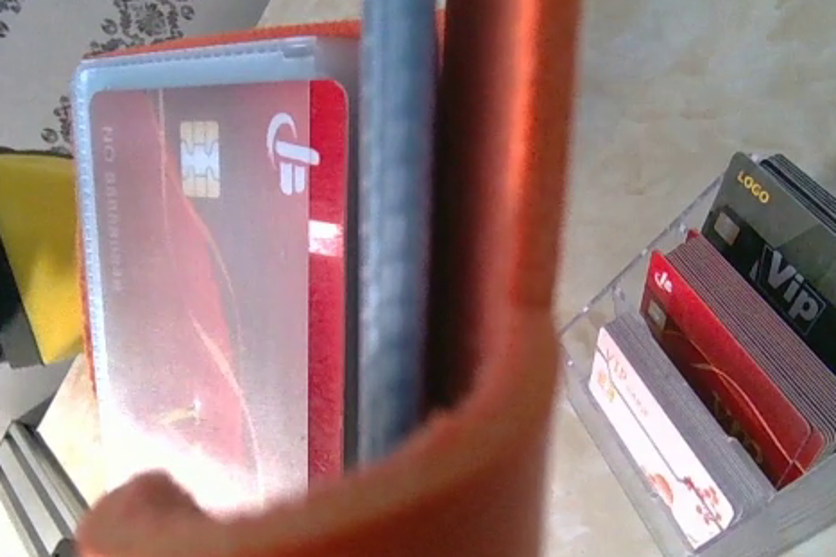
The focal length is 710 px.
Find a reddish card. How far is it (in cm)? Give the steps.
Pixel: (725, 375)
Edge pixels: (646, 283), (805, 468)
Size in pixels = √((805 − 646)² + (468 − 283)²) = 244 px
True size ≈ 8.7 cm
Distance = focal length × true size ÷ size in pixels = 710 × 8.7 ÷ 244 = 25.3 cm
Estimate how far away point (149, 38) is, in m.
0.699
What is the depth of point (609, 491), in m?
0.302
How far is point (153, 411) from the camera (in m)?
0.120
